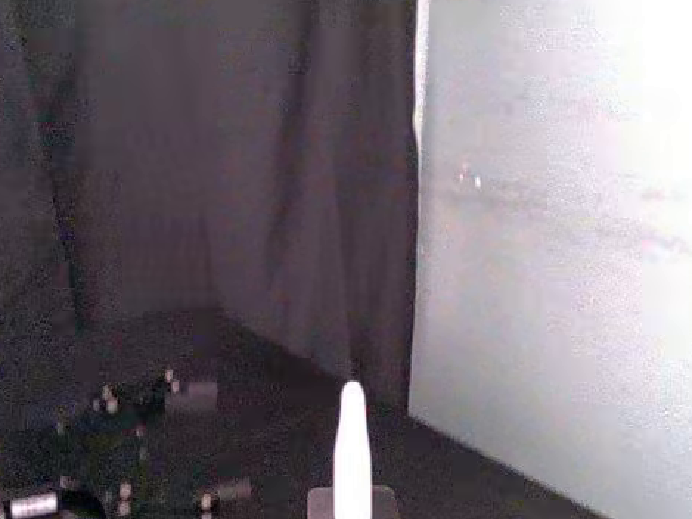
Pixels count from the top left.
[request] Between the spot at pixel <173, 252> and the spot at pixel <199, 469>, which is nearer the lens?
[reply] spot at pixel <199, 469>
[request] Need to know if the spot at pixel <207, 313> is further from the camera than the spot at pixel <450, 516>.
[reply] yes
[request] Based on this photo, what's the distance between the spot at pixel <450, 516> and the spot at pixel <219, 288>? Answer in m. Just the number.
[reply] 0.515
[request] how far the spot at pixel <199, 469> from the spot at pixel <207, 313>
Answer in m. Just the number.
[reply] 0.353
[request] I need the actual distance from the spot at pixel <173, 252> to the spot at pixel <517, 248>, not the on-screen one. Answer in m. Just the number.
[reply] 0.469
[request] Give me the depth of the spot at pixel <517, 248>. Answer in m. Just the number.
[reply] 0.796
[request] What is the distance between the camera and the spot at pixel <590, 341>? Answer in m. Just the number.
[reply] 0.748
